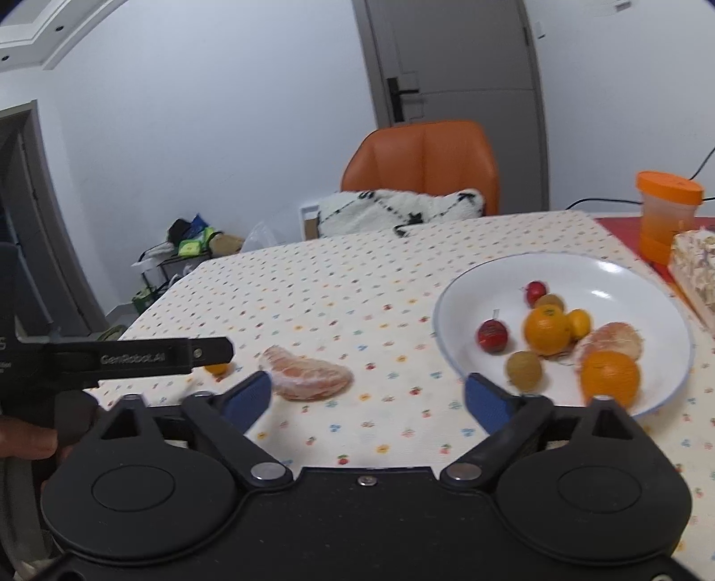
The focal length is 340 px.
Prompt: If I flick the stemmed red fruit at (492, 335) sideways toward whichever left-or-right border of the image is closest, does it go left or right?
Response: right

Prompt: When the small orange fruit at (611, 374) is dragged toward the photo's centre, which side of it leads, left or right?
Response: left

